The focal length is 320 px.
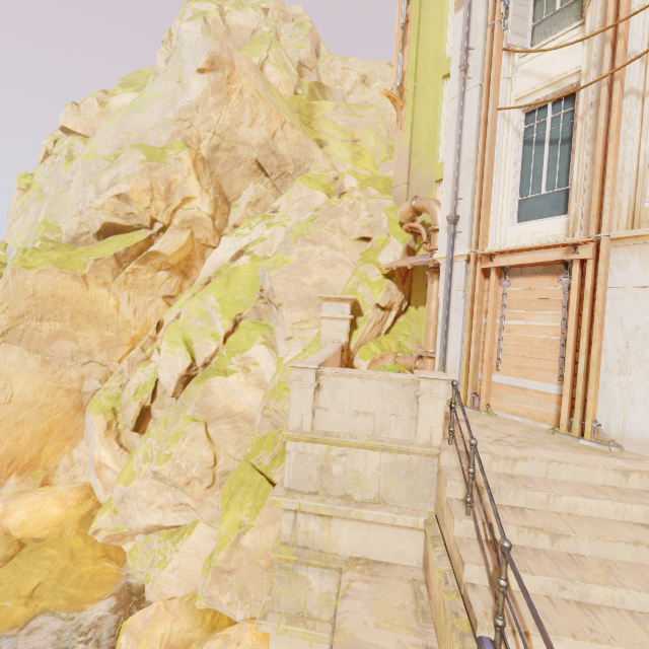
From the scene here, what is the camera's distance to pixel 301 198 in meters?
15.5

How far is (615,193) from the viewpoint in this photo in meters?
5.70

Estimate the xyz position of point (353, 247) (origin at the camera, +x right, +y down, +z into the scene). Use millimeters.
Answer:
(1205, -3193, 13531)

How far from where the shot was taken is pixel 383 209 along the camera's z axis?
13602 mm

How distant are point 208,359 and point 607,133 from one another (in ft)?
42.8

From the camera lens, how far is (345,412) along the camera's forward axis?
5.34m

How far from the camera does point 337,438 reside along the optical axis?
5.18 m

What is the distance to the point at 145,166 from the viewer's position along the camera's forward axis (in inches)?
573

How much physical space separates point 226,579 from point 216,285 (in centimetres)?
1060

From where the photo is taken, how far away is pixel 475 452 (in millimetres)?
3869

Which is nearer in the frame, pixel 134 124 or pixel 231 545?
pixel 231 545

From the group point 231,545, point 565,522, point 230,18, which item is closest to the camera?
point 565,522

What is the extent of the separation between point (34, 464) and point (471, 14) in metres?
23.3

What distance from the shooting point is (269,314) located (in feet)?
44.6

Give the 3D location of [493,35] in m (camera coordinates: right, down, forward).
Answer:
(3.86, -6.59, 7.41)

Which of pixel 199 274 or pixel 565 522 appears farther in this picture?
pixel 199 274

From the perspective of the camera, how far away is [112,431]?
1455 centimetres

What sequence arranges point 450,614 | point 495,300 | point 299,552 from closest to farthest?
point 450,614, point 299,552, point 495,300

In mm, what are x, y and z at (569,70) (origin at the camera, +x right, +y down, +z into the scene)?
(4870, -5052, 6453)

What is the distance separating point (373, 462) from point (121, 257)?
48.6ft

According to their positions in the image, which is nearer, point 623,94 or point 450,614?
point 450,614

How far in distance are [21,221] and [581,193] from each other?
24.8 metres

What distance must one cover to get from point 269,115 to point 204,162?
443 centimetres
